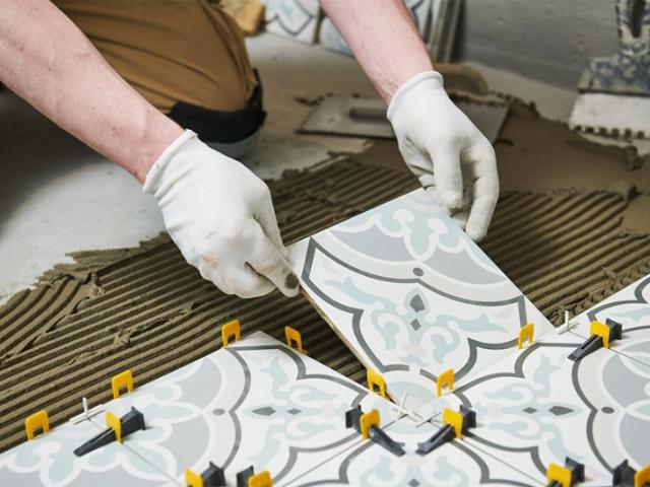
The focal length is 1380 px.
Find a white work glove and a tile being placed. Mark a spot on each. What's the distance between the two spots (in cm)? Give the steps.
White work glove: at (446, 152), depth ≈ 135.5 cm
Tile being placed: at (413, 295), depth ≈ 129.9 cm
Gap across the image ≈ 14.3 cm
Depth gap = 135.5 − 129.9 = 5.6 cm
Total distance = √(gap across the image² + depth gap²) = √(14.3² + 5.6²) = 15.4 cm
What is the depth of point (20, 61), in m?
1.292
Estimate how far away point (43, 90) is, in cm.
129.4
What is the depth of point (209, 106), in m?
1.685
